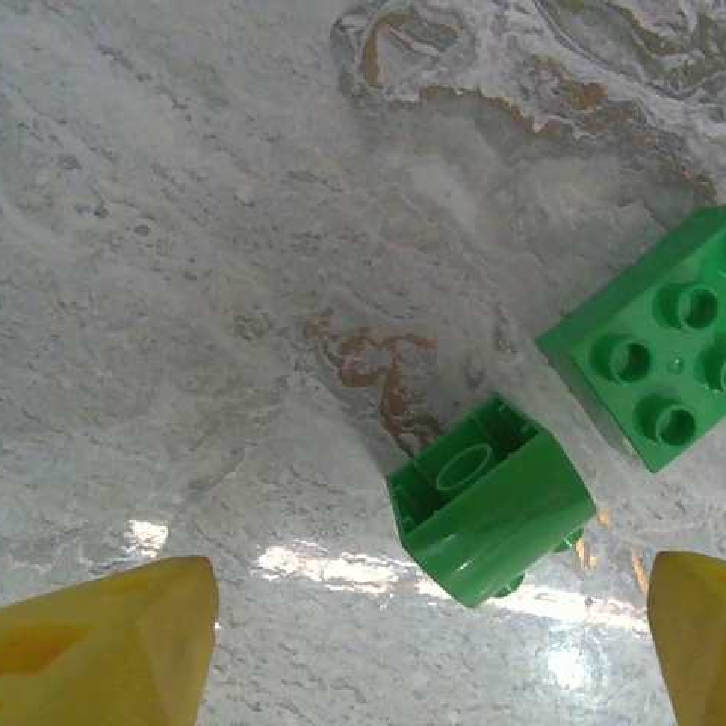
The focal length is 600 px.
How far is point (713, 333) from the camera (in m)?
0.114
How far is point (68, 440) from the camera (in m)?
0.119
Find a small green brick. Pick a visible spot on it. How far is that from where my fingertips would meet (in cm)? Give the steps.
Where the fingertips would meet: at (430, 587), depth ≈ 9.3 cm
Small green brick: at (490, 515), depth ≈ 10.1 cm
Forward = object depth − fingertip depth = 10.1 − 9.3 = 0.8 cm
Right of the fingertips ≈ 1.0 cm
Down from the fingertips ≈ -0.9 cm
Total distance = √(forward² + right² + down²) = √(0.8² + 1.0² + (-0.9)²) = 1.6 cm
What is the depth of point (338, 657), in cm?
13.4
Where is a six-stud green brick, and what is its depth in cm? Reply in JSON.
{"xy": [688, 333], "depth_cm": 11.4}
